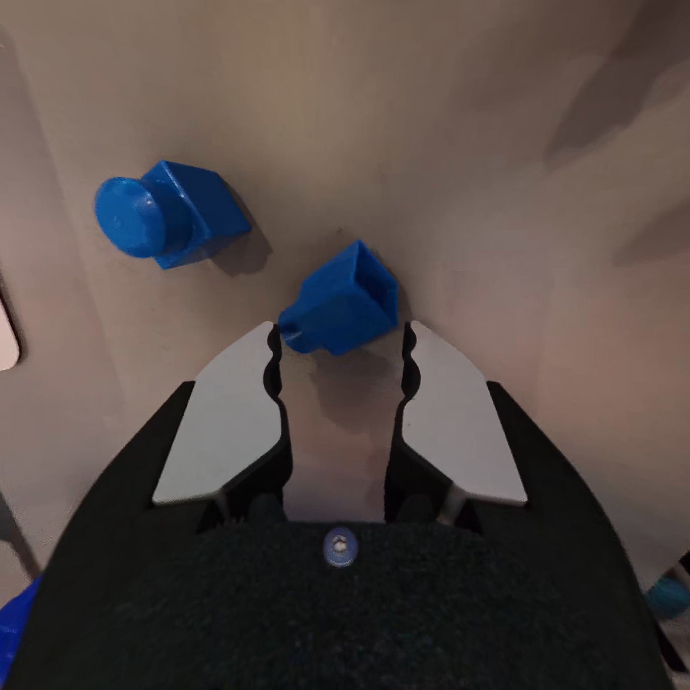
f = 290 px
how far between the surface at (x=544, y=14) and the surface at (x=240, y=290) 17.1 centimeters.
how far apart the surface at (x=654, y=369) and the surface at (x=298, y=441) 21.2 centimeters.
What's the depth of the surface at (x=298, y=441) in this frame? 20.9 centimeters.
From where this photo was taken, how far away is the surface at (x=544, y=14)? 10.5 centimeters.
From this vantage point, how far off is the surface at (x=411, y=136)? 12.6 centimeters.
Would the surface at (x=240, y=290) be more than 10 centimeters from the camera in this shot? Yes.
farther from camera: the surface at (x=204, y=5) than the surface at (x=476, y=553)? Yes.
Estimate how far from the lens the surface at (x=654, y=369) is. 15.2 centimeters.
